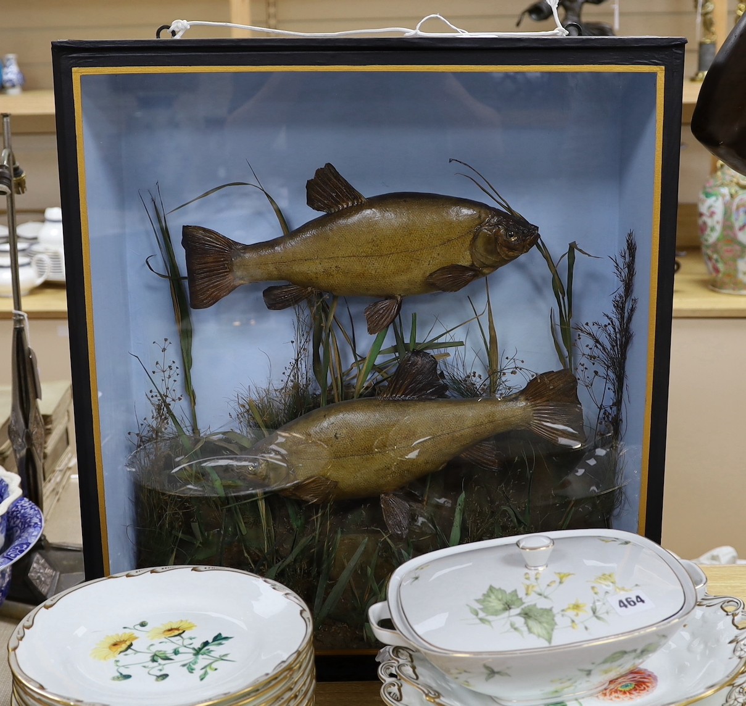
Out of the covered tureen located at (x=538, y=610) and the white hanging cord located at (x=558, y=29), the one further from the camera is the white hanging cord.
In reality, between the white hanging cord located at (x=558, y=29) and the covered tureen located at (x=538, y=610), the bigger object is the white hanging cord.
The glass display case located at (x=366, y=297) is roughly 0.64 m across.
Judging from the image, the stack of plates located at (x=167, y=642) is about 0.27 m long.
